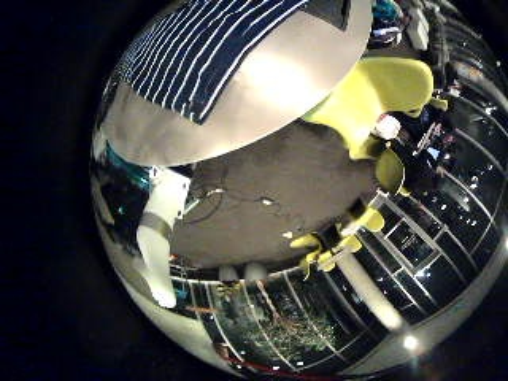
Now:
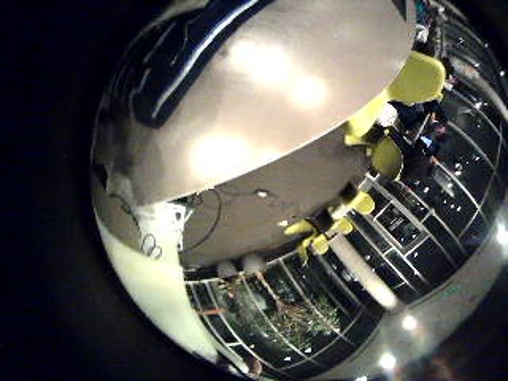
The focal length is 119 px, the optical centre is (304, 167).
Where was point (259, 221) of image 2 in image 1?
[263, 229]
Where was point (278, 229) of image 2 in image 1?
[283, 240]
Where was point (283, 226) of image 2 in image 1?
[288, 238]
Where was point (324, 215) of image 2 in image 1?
[332, 231]
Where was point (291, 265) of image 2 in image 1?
[295, 281]
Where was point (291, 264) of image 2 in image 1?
[295, 279]
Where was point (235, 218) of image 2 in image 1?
[240, 222]
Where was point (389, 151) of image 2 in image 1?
[391, 163]
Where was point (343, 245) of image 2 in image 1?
[350, 263]
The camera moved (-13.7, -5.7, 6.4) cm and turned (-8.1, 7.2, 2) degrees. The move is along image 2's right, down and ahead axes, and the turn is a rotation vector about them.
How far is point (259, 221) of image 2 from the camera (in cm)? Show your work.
In image 1: (263, 229)
Lens distortion: too large to triangulate
Estimated depth ≈ 157.6 cm
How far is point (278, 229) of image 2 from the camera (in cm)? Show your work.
In image 1: (283, 240)
Lens distortion: too large to triangulate
Estimated depth ≈ 208.9 cm
